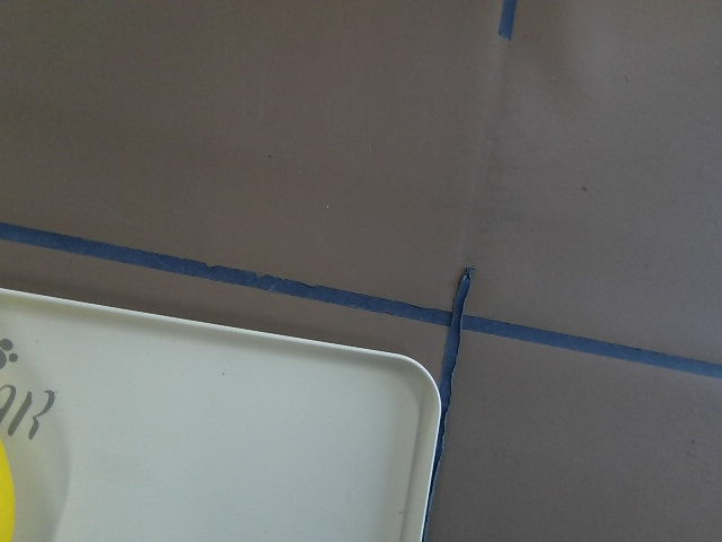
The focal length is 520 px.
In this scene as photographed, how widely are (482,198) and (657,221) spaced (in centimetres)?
13.6

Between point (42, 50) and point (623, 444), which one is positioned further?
point (623, 444)

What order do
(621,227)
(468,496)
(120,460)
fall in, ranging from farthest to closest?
(621,227) > (468,496) > (120,460)

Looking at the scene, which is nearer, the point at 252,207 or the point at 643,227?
the point at 252,207

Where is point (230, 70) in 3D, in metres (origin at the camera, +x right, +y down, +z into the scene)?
(-0.086, -0.134, 0.345)

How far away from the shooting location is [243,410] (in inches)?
12.88

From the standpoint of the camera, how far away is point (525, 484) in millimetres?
355

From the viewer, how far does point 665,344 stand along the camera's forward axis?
37.9cm

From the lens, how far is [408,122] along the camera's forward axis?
362mm

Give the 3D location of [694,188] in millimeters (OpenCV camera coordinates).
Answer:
(250, -65, 393)

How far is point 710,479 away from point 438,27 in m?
0.379

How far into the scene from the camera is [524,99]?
1.236 feet

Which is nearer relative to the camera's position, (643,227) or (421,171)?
(421,171)

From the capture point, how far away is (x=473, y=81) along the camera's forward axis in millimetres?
372

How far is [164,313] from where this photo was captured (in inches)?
12.84

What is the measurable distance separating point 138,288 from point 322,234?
119 millimetres

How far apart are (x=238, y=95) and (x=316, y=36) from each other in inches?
2.66

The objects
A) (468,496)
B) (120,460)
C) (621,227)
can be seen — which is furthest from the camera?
(621,227)

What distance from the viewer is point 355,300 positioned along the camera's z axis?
346mm

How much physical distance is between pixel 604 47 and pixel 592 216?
128 mm

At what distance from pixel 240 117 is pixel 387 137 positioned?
98 millimetres

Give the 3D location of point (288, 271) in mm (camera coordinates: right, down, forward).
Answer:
(-48, -2, 341)

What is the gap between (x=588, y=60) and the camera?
1.271ft
